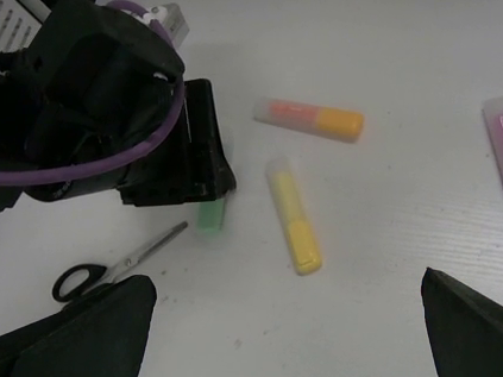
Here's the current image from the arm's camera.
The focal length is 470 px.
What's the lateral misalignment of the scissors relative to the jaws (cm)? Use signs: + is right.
-20.2

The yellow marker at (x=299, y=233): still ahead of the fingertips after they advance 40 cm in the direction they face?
no

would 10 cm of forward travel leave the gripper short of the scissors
yes

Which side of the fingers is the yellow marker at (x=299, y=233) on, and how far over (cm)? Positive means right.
0.2

